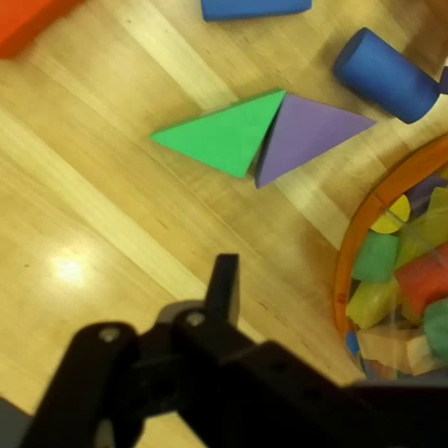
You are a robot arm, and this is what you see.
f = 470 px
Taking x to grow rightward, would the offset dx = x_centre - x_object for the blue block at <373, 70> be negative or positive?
negative
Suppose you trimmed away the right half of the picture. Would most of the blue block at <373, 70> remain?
no
